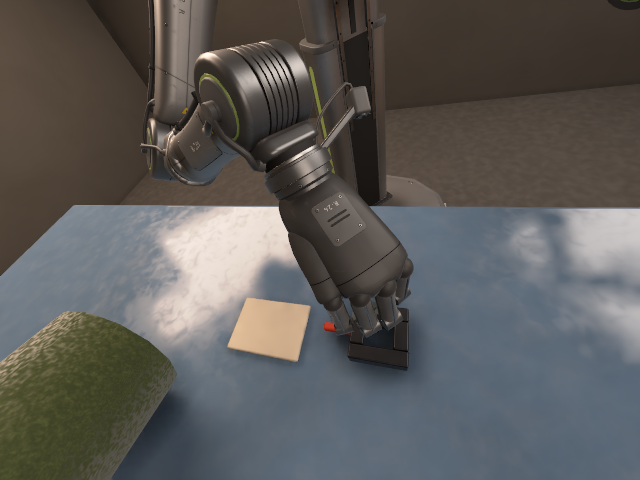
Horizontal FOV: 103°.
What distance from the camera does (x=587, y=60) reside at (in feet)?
5.401

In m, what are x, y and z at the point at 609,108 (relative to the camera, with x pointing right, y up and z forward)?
(1.826, 0.830, 1.608)

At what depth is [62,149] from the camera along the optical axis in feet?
5.966

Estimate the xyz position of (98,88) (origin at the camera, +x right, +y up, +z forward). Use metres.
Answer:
(-1.750, 1.197, 2.014)

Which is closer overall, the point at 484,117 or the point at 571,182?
the point at 571,182

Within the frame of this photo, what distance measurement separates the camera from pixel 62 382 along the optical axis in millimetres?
287

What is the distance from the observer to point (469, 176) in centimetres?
152.3

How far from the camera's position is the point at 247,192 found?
1906 millimetres

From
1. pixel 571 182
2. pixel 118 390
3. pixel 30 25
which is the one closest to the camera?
pixel 118 390

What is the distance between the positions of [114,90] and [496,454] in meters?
3.048

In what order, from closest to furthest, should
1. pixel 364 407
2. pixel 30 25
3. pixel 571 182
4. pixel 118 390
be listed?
pixel 118 390 < pixel 364 407 < pixel 571 182 < pixel 30 25

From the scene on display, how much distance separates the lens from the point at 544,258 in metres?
0.444

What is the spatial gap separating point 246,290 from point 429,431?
0.391 metres

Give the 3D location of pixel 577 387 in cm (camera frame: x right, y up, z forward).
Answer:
(33.8, -19.4, 33.5)

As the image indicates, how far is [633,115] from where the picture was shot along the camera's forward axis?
1.529 meters

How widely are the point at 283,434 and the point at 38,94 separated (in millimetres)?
2562

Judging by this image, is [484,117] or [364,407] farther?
[484,117]

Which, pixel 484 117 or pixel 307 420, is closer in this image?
pixel 307 420

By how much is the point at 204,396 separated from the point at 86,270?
0.542 metres

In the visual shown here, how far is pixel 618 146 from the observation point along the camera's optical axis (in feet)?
4.649

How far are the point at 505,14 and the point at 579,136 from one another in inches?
34.15

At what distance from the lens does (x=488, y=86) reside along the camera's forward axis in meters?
1.876

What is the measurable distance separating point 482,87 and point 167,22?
2.245 meters
